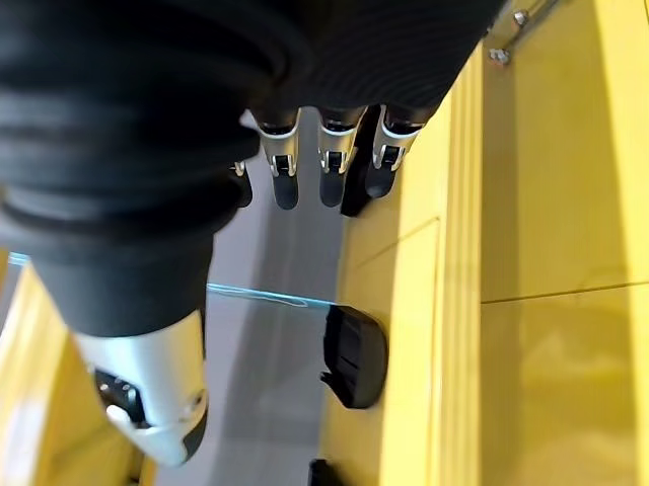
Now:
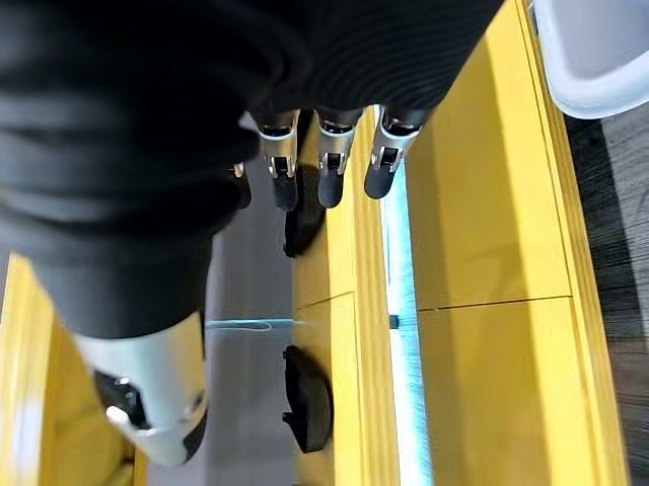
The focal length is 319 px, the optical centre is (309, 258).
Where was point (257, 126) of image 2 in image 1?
on the gripper
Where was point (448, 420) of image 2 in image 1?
[501, 427]
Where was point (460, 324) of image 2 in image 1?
[531, 317]
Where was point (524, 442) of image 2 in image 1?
[602, 450]
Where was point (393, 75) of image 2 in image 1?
on the gripper
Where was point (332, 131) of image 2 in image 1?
on the gripper
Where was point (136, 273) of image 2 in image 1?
on the gripper
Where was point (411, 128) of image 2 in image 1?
on the gripper
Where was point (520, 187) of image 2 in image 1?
[631, 158]
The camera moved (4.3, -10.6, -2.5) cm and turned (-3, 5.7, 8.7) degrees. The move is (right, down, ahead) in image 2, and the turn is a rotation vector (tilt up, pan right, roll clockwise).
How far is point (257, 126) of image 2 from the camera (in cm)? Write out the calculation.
In image 1: it moves with the camera, so can't triangulate
Estimated depth ≈ 13.4 cm
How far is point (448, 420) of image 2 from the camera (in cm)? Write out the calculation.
In image 1: (501, 427)
Lens distortion: small
With the camera's turn undone = (501, 427) rotated by (3, -5.7, -8.7) degrees = (476, 372)
Disparity in y = 372 − 420 = -48 px
Pixels from centre = 372 − 258 = 114 px
Depth = (focal length × move down − pixels from centre × move ahead) ÷ disparity = (319 × (-10.6) − 114 × (-2.5)) ÷ (-48) = (-3381.4 − (-285)) ÷ (-48) = -3096.4 ÷ (-48) = 64.5 cm
